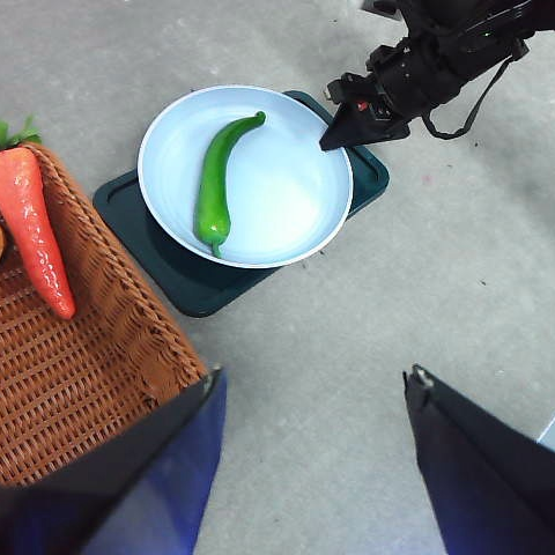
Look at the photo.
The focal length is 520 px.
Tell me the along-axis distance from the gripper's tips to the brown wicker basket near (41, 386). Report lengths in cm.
22.6

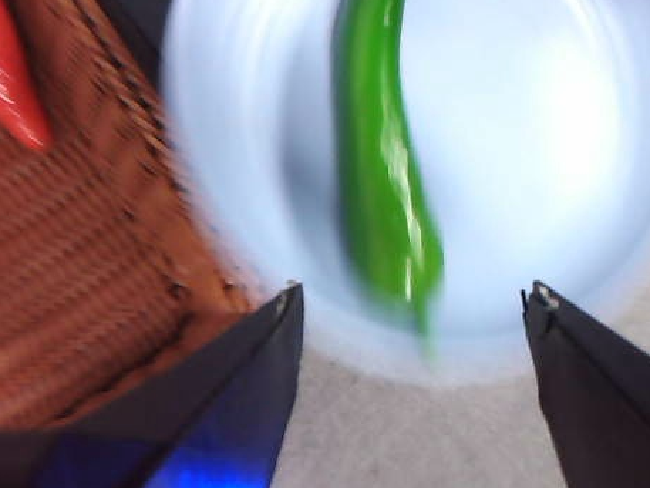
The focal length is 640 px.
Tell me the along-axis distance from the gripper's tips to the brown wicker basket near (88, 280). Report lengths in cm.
15.3

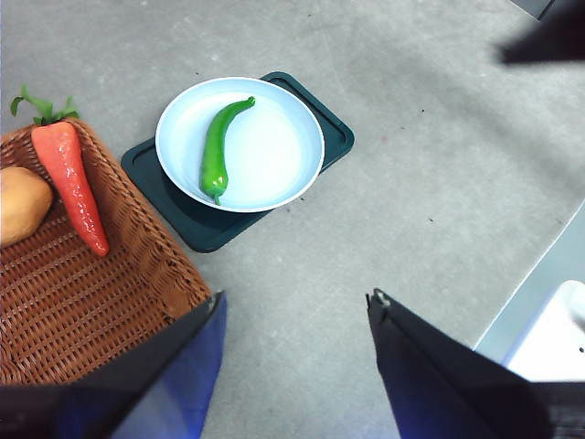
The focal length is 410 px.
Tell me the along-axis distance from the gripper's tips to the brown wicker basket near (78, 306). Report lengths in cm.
22.7

